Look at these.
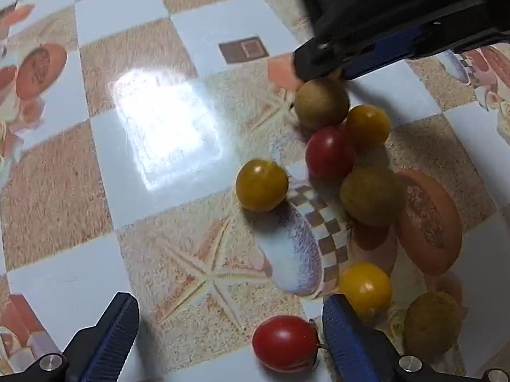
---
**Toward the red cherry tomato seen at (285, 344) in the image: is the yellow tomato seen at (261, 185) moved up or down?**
down

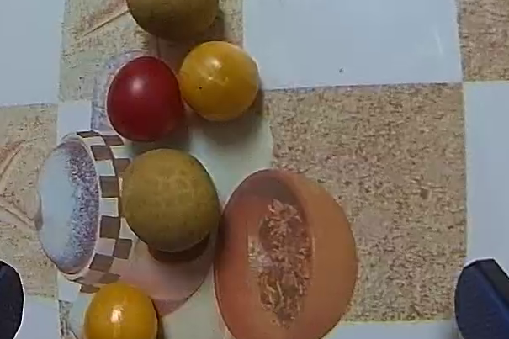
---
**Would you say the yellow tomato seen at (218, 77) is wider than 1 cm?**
yes

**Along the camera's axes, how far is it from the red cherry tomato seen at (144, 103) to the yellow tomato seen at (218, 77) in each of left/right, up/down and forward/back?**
2.0 cm right / 0.7 cm up / 0.4 cm back

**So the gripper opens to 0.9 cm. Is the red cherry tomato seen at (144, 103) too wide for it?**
yes

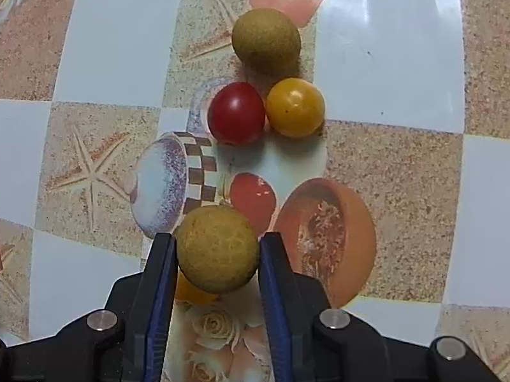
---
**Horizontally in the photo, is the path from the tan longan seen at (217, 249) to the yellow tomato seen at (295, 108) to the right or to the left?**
right

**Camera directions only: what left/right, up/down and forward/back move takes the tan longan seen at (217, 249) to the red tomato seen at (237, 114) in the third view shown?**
0.7 cm right / 4.1 cm up / 2.9 cm forward

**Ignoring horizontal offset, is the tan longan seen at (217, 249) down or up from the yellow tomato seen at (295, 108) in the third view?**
down

